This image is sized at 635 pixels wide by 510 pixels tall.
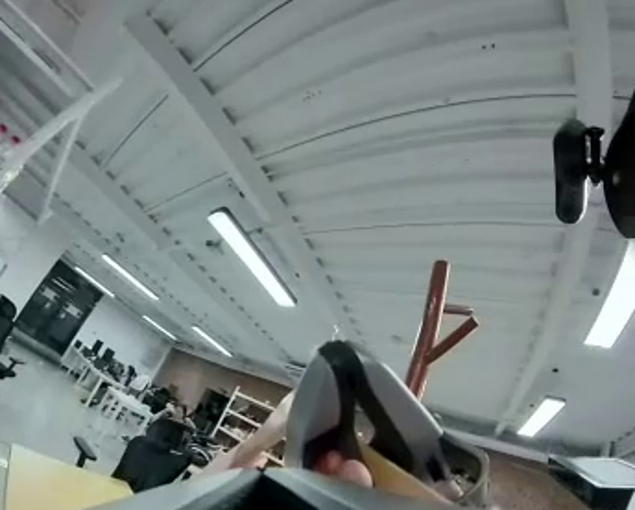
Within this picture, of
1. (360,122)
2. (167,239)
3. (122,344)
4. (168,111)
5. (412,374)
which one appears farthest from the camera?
(122,344)

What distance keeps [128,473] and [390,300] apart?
2.589m

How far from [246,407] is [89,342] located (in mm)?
3090

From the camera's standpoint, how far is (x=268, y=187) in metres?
2.176

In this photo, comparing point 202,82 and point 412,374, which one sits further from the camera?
point 202,82

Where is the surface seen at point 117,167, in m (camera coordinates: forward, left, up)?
(2.612, 2.063, 1.073)

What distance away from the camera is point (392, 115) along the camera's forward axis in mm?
1536

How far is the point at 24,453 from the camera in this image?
53.6 cm

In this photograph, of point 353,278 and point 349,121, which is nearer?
point 349,121

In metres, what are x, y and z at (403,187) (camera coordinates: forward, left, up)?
(1.845, -0.542, 0.436)

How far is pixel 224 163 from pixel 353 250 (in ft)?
4.065

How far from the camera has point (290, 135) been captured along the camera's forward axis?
1.850 metres

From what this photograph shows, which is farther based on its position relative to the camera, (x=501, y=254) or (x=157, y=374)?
(x=157, y=374)

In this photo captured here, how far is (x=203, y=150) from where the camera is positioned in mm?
2144

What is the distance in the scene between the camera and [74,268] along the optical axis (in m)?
3.912

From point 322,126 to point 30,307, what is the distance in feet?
18.032

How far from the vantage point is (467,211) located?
177.1 centimetres

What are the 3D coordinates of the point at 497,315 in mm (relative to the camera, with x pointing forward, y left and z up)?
(2275, -1576, -433)

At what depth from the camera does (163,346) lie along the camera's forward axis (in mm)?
4860

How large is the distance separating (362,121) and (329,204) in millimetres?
697

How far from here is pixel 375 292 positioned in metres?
2.774

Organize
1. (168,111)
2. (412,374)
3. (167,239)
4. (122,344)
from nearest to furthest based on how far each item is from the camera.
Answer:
(412,374) → (168,111) → (167,239) → (122,344)

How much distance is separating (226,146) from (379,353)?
3.194 m
